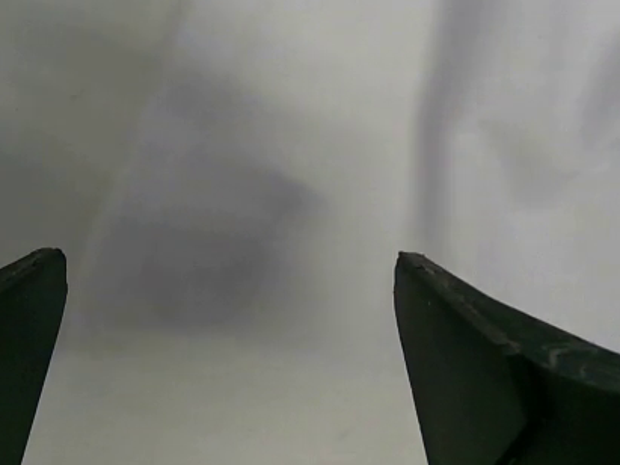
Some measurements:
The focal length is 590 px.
> From the camera's point of view, which is nearer: the spot at pixel 411,275 or the spot at pixel 148,428?
The spot at pixel 411,275
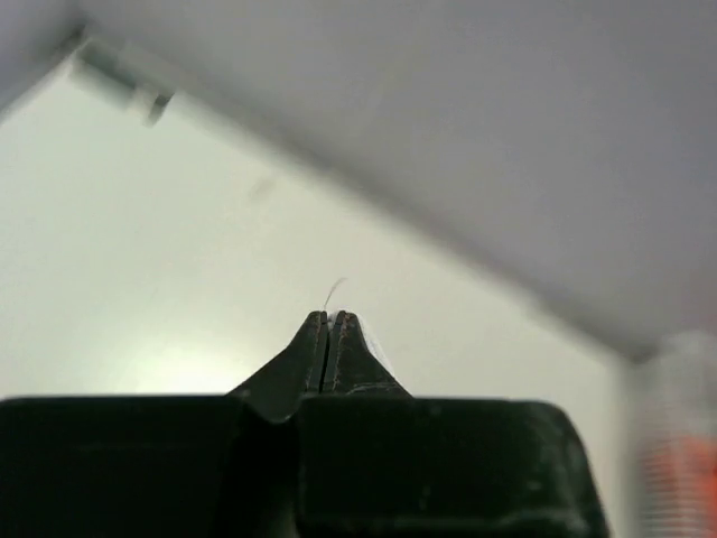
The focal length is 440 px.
> From the camera's point of view, which is nearer: the spot at pixel 616,351 or the spot at pixel 596,192?
The spot at pixel 596,192
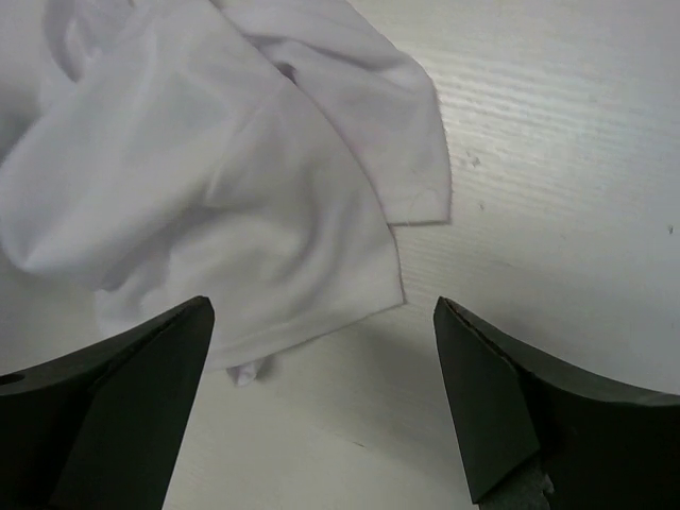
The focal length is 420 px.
> From the camera's point of view, which is nearer: the spot at pixel 95,371 or the spot at pixel 594,299?
The spot at pixel 95,371
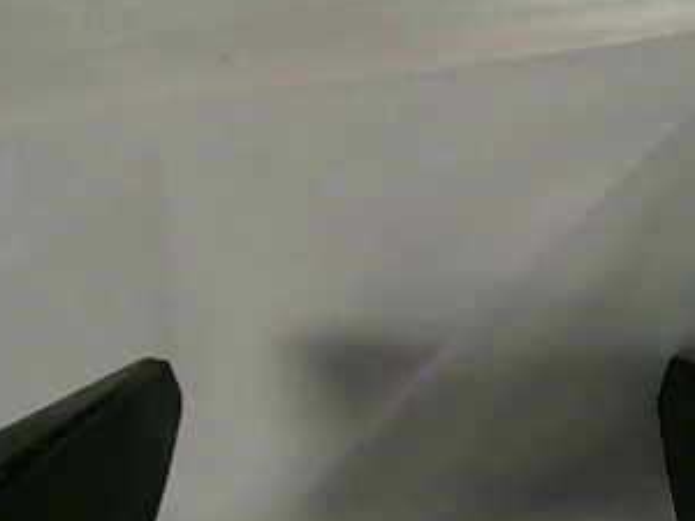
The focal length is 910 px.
> From the camera's point of view, which is nearer: the spot at pixel 353,209 or the spot at pixel 19,501?
The spot at pixel 19,501
